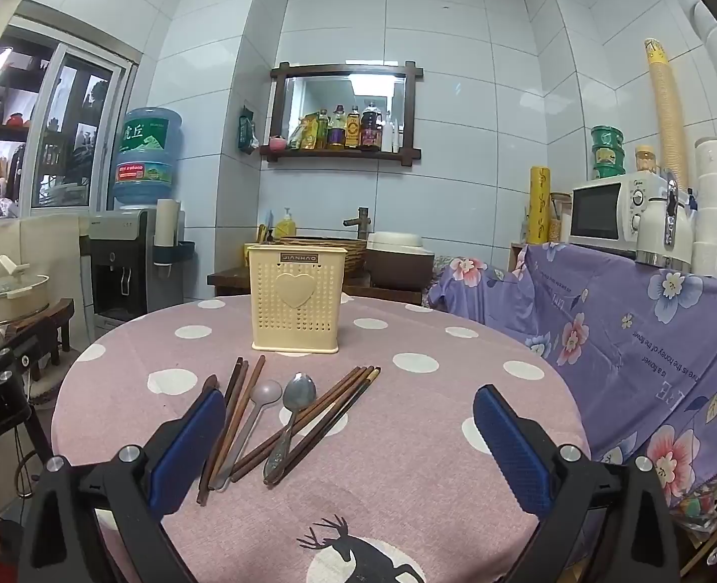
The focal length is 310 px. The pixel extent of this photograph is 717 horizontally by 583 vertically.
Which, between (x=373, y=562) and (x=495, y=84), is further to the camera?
(x=495, y=84)

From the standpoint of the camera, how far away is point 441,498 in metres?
0.187

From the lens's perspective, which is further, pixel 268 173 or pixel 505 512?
pixel 268 173

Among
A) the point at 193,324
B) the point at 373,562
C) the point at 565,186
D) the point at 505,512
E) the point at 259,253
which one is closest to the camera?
the point at 373,562

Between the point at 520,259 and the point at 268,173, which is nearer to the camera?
the point at 520,259

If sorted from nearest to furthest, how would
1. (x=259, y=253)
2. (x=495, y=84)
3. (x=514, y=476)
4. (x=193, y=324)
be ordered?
1. (x=514, y=476)
2. (x=259, y=253)
3. (x=193, y=324)
4. (x=495, y=84)

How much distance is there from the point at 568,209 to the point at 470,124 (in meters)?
0.636

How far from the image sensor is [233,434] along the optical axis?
24.5 centimetres

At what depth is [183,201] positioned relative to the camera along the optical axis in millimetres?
1090

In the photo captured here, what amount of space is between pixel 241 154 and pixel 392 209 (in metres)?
0.743

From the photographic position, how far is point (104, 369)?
12.00 inches

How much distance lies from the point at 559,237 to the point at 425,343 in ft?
3.203

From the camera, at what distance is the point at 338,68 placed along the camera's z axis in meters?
1.251

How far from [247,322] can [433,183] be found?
3.778ft

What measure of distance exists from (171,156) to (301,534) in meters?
1.275

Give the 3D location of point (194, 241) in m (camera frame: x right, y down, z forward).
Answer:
(-0.664, -0.208, 1.117)

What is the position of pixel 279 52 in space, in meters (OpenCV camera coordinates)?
(-0.423, -1.336, 1.296)

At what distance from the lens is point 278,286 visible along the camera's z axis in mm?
428

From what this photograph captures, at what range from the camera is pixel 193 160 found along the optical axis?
105.4cm

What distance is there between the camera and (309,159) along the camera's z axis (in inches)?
55.48

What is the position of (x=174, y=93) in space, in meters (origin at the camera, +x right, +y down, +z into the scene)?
(-0.819, -0.906, 0.998)

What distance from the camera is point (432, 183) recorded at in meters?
1.383

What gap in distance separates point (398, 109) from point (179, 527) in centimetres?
162.9
